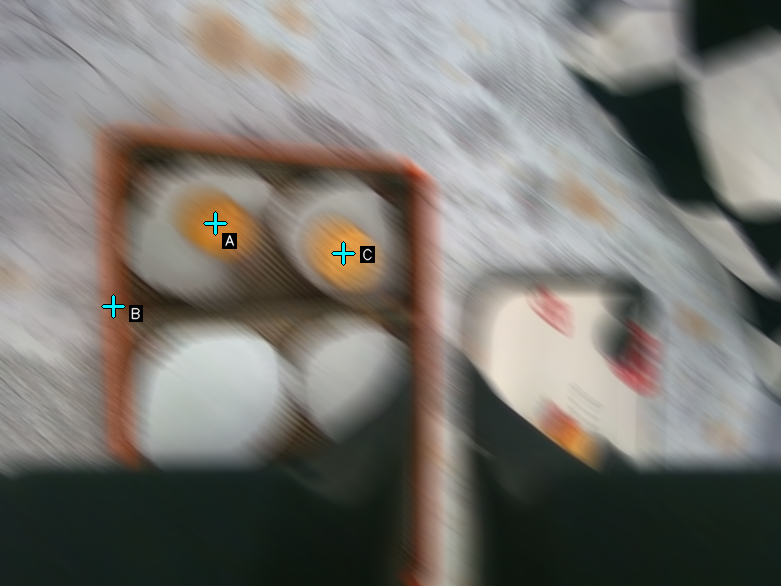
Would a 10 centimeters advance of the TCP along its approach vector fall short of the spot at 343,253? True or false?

True.

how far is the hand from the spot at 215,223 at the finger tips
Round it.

24 centimeters.

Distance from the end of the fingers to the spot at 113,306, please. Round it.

22 centimeters.

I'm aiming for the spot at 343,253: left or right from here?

Left.

